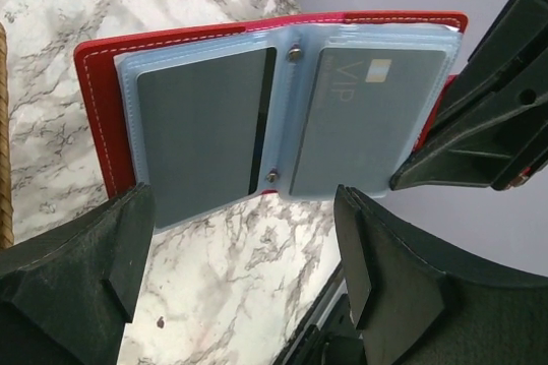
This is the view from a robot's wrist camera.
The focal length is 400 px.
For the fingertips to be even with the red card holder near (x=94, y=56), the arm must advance 0.018 m.
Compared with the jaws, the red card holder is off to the left.
